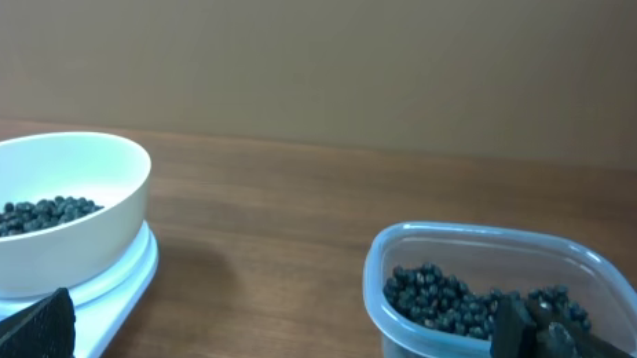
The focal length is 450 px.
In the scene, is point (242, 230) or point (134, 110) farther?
point (134, 110)

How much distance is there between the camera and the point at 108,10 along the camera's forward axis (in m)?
0.586

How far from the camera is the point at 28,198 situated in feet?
1.251

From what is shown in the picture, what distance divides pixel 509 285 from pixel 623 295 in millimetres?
71

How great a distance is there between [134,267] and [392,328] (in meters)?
0.205

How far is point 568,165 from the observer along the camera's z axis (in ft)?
1.987

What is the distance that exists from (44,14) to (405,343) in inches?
25.46

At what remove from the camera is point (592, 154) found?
599mm

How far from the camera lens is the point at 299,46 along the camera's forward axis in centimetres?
57.8

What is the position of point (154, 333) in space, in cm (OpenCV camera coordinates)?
(-12.1, 11.4, 32.8)

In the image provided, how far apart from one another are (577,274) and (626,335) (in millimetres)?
54

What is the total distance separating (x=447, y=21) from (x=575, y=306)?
359 millimetres

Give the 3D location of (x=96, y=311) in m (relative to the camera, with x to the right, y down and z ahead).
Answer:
(-0.157, 0.094, 0.310)

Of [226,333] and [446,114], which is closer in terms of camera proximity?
[226,333]

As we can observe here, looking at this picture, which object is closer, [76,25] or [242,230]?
[242,230]

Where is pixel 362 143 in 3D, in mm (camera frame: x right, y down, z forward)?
(61, -50, 633)

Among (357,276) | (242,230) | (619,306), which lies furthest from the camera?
(242,230)

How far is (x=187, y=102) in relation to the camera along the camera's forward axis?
637mm

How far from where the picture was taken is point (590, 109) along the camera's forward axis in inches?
22.49

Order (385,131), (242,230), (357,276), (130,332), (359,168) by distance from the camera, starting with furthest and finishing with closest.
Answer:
1. (385,131)
2. (359,168)
3. (242,230)
4. (357,276)
5. (130,332)

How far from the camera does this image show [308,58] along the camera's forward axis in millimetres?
585

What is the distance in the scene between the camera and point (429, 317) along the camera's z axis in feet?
1.008

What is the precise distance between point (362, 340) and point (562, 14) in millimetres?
439
